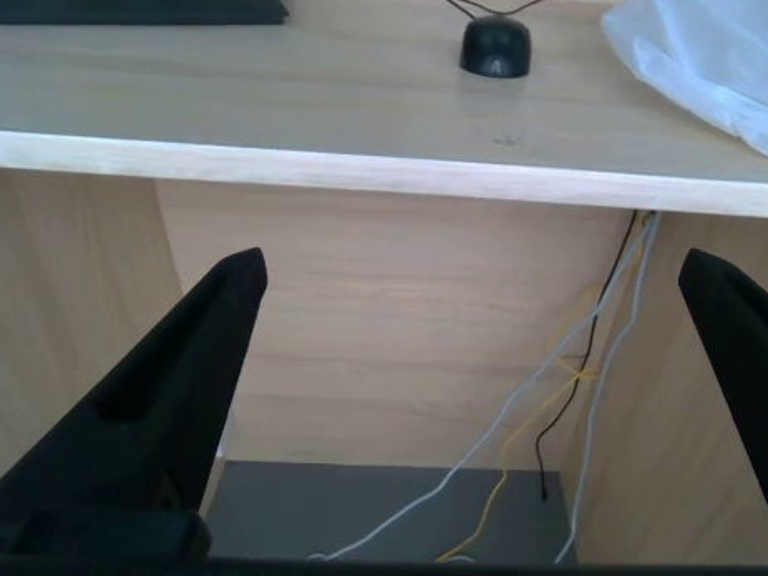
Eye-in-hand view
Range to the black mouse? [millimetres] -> 380 mm
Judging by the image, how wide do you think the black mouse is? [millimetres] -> 49 mm
